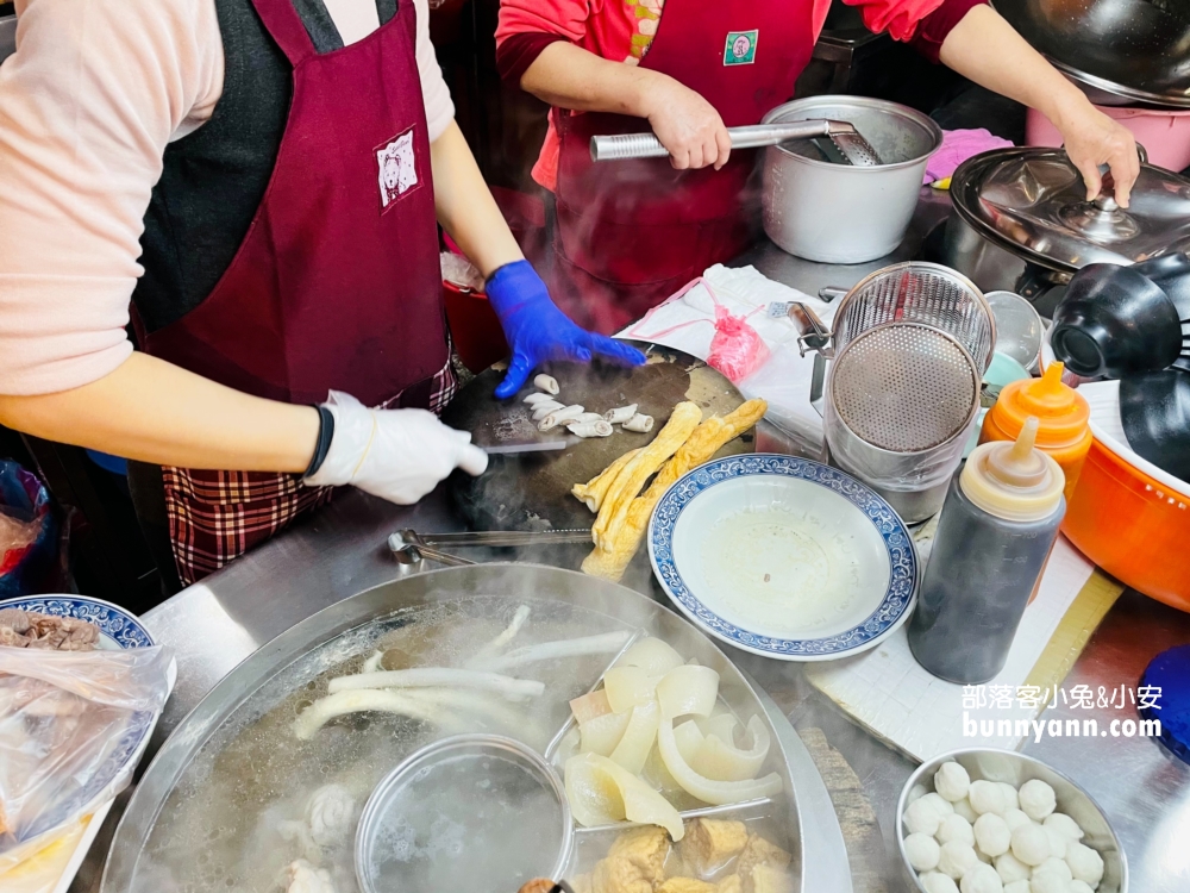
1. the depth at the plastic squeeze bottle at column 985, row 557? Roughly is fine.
83 cm
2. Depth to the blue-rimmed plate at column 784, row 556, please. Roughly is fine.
99 cm
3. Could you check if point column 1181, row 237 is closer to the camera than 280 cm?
yes
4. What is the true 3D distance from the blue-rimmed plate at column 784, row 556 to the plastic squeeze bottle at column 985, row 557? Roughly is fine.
20 cm
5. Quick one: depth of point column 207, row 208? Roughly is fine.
93 cm
